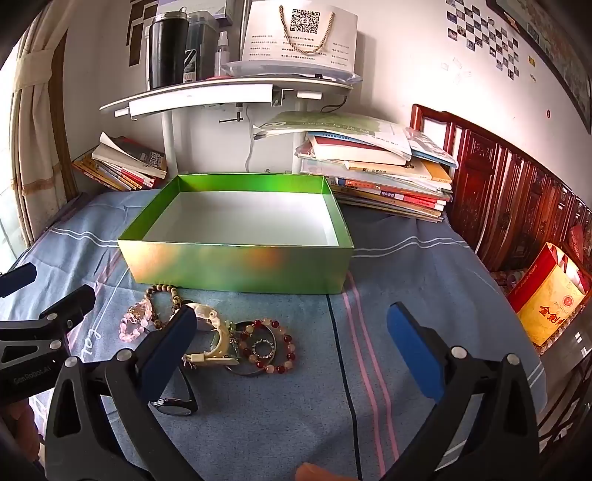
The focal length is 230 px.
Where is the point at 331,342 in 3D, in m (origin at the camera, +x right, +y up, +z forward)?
(0.039, -0.105, 0.216)

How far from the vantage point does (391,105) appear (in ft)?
1.695

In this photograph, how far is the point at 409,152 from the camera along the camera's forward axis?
0.294 m

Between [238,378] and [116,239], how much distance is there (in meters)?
0.333

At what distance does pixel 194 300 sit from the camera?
0.247 meters

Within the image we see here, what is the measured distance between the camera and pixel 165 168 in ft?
1.675

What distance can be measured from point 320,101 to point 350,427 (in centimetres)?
59.6

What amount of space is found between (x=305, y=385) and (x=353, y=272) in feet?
0.532

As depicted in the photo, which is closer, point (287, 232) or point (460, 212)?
point (287, 232)

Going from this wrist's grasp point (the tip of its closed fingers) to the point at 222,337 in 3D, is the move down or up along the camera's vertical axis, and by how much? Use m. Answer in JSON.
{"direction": "down", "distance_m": 0.051}

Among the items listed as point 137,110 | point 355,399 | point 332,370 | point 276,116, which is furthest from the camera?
point 276,116

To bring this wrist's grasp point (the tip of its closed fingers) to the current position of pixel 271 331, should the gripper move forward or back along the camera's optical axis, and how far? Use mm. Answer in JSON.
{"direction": "forward", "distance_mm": 87}

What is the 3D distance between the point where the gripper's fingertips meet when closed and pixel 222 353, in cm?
10.5

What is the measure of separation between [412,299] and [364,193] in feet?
0.788

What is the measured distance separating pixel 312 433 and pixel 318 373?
2.43 inches

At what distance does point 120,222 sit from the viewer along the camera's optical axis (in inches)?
14.44

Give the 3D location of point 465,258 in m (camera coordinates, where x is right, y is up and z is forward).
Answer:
(0.322, -0.034, 0.336)

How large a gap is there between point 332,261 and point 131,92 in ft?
2.387

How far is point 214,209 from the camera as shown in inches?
16.13

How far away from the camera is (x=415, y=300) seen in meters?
0.261

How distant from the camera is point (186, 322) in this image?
0.297 ft

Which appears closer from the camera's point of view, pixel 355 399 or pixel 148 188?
pixel 355 399

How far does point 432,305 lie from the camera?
0.831 ft

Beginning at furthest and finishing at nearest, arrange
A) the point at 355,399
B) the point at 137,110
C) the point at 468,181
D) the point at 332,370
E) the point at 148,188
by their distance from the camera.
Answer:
the point at 468,181
the point at 148,188
the point at 137,110
the point at 332,370
the point at 355,399

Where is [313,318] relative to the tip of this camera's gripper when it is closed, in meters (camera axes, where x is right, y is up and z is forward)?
(0.021, -0.049, 0.112)

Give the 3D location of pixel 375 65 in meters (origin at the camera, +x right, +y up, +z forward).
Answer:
(0.221, 0.471, 0.448)
